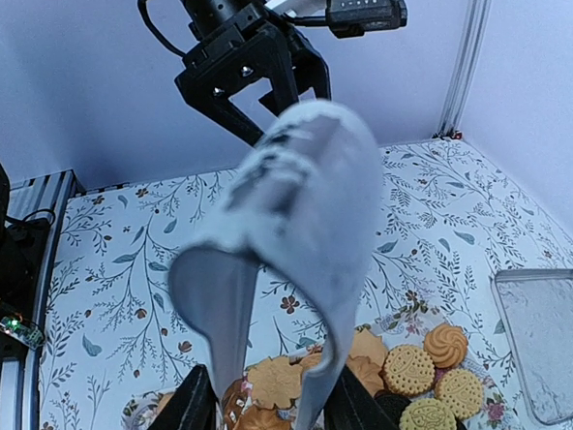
Suppose the gripper grabbed at its current spot and missed the golden cookie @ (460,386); from the camera's view, was the miss to the right or left of the golden cookie?
left

If the two vertical halves of the frame changed places, would the golden cookie be found to the left of the centre line?
yes

